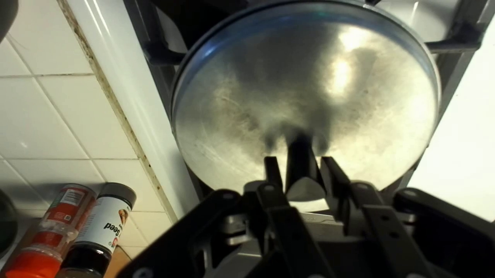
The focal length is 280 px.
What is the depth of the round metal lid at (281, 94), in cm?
14.5
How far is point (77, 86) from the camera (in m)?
0.268
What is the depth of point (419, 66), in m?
0.129
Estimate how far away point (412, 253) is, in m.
0.078
